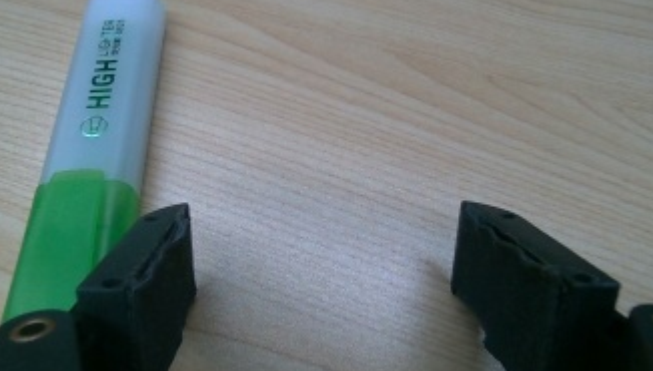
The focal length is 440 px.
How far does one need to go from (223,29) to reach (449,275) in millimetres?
113

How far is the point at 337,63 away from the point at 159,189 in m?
0.073

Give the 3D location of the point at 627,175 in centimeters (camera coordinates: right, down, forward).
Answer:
(8.6, -0.3, 13.3)

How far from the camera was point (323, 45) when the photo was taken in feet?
0.505

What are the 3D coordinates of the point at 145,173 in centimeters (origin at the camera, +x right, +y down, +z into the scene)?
(-5.2, -0.3, 12.0)

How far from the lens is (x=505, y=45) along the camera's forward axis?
16.0cm

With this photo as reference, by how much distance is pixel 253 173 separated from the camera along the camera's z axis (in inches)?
4.85

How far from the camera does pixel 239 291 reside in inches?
4.10

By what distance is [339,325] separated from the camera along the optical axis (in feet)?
0.335

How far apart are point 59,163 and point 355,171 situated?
0.078m

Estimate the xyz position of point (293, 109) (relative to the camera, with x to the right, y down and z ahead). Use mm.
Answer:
(-11, -24, 137)

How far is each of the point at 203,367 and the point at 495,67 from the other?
0.131m

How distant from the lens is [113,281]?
60 millimetres

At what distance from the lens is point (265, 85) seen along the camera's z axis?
0.142m

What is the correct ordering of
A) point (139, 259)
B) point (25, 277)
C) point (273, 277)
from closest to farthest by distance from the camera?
point (139, 259) < point (25, 277) < point (273, 277)

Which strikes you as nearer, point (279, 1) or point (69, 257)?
point (69, 257)

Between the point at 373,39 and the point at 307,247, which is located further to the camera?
the point at 373,39

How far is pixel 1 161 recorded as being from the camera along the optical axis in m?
0.118

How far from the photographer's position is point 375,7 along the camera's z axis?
0.167 m

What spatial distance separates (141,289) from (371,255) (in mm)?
65

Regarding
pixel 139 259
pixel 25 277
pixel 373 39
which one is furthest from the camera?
pixel 373 39

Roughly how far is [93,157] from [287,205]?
51 mm
